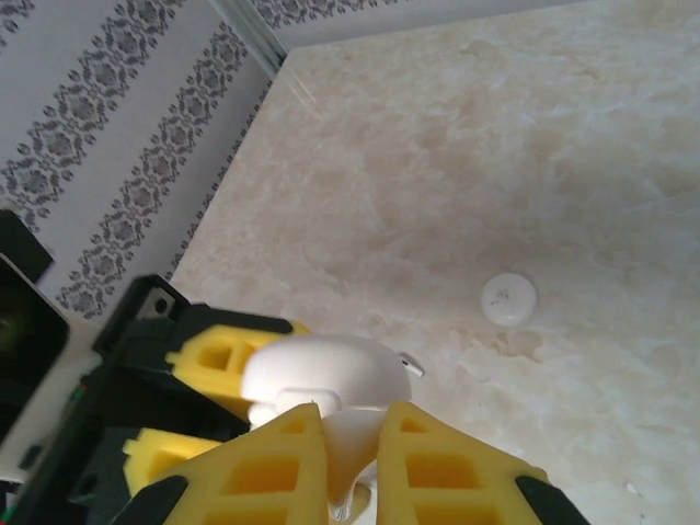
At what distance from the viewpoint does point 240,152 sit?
0.73 m

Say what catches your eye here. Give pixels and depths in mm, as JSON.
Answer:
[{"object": "flat round white disc", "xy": [509, 296], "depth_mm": 383}, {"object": "earbud", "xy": [357, 454], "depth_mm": 88}]

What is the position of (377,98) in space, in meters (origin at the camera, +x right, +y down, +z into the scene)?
(0.039, -0.235, 0.616)

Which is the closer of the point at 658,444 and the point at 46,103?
the point at 658,444

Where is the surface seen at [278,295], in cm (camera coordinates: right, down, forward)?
(-9.0, 4.2, 54.5)

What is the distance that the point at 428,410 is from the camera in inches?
15.56

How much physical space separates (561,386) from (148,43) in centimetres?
71.5

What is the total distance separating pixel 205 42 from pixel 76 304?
1.551 feet

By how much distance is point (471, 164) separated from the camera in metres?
0.49

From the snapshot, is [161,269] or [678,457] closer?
[678,457]

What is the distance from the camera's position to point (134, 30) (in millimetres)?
632

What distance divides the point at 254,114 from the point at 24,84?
1.235 feet

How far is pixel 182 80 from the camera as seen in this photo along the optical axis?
70.5 centimetres

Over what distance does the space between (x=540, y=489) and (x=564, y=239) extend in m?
0.39

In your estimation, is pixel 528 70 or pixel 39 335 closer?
pixel 39 335

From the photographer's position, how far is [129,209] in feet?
2.20

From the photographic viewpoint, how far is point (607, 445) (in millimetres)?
320

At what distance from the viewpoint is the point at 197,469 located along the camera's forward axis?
65mm
